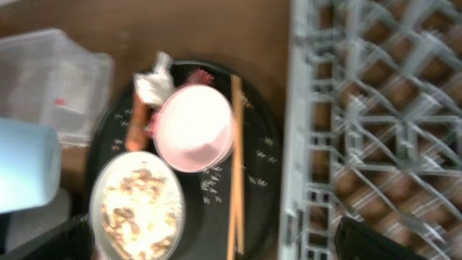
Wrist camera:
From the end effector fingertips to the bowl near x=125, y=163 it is 37.0cm.
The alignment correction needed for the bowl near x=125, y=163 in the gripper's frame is 14.9cm left and 15.1cm down.
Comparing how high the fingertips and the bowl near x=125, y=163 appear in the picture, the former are lower.
